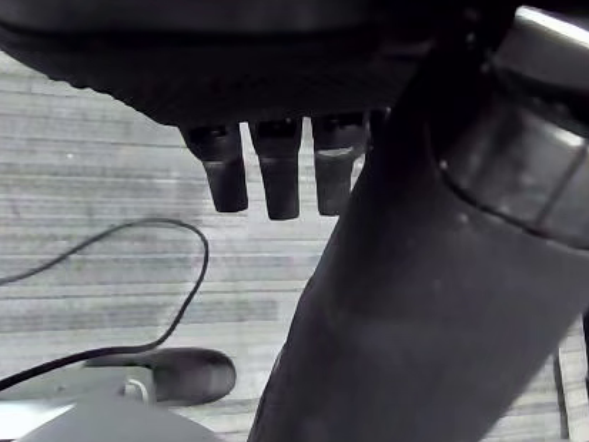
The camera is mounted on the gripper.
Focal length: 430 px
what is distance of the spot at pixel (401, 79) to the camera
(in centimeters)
6.8 centimeters

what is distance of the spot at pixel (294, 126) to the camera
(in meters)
0.127 meters

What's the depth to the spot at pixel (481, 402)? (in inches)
2.4 inches

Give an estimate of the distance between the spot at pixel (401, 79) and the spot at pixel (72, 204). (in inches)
24.5 inches

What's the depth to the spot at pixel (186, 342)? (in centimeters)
57.8 centimeters

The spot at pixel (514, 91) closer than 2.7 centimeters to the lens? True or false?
False

